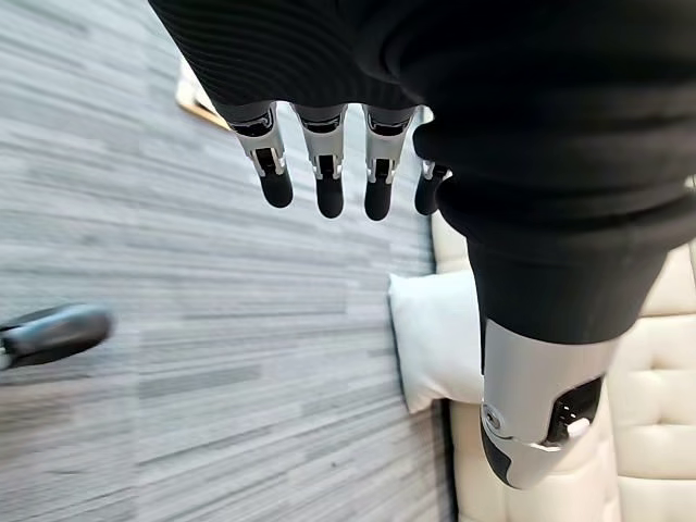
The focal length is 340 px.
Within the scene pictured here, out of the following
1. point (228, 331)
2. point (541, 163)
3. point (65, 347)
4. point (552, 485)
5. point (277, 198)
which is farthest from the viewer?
point (552, 485)

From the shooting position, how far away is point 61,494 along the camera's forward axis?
467 millimetres

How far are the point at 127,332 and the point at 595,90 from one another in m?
0.624

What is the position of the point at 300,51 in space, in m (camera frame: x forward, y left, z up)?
(0.068, 0.011, 0.046)

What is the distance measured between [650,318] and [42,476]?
4.552ft

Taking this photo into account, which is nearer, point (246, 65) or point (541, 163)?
point (541, 163)

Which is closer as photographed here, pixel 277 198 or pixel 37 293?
pixel 277 198

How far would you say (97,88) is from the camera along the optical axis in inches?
20.40

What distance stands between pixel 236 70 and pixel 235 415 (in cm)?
66.1

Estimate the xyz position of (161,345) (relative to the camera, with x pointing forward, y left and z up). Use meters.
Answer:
(0.558, 0.314, -0.104)

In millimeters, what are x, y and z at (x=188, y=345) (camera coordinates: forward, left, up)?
(585, 283, -110)

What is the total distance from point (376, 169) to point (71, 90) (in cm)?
58.2

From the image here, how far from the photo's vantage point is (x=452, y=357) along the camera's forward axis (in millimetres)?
904

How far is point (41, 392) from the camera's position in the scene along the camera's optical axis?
1.509ft

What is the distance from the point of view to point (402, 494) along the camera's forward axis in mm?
936

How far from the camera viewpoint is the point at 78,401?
485 millimetres

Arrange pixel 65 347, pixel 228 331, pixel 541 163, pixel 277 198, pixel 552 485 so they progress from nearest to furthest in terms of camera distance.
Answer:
pixel 541 163, pixel 277 198, pixel 65 347, pixel 228 331, pixel 552 485

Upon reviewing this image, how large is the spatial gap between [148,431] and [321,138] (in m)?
0.583

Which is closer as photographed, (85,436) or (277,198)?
(277,198)

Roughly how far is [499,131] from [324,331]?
2.492ft

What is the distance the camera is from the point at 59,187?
1.570ft

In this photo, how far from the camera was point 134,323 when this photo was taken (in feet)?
1.748

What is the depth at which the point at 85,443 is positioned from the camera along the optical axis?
19.20 inches
